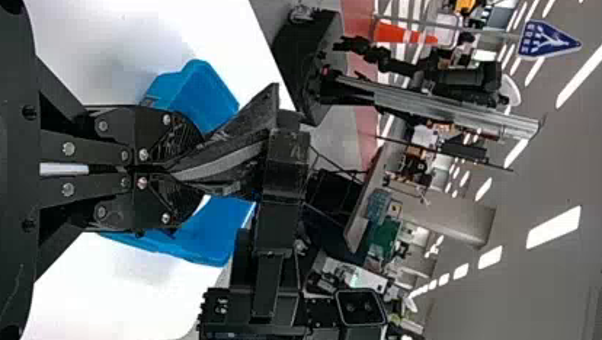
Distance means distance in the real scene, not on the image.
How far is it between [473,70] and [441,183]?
288.16 inches

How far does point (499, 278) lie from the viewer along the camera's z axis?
4.806m

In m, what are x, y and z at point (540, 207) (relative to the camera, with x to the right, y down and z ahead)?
(3.364, 0.522, 4.354)

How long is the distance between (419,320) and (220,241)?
7841 mm

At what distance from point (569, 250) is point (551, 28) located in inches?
89.97

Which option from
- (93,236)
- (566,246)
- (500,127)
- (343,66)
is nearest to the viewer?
(93,236)

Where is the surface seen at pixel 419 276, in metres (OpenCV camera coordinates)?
(2.798, 2.528, 7.385)

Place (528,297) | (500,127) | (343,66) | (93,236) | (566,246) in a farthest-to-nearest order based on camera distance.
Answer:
1. (528,297)
2. (566,246)
3. (343,66)
4. (500,127)
5. (93,236)

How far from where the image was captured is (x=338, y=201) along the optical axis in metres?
3.088

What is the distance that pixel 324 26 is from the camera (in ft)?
6.052

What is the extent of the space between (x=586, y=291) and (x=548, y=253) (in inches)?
38.78

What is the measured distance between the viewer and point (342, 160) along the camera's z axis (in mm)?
4422

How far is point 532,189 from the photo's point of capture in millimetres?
4778

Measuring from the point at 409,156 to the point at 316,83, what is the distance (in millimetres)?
7117

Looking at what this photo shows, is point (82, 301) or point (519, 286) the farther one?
point (519, 286)

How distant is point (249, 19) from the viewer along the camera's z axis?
0.554 metres

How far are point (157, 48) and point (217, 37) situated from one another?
116mm

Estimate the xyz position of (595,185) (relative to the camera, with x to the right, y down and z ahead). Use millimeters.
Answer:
(3052, 158, 3203)

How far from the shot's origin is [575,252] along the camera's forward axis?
3.143 metres

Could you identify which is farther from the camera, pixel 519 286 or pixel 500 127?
pixel 519 286

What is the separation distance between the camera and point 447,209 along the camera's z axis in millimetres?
6880

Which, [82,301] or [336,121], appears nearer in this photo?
[82,301]

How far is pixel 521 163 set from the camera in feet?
18.427
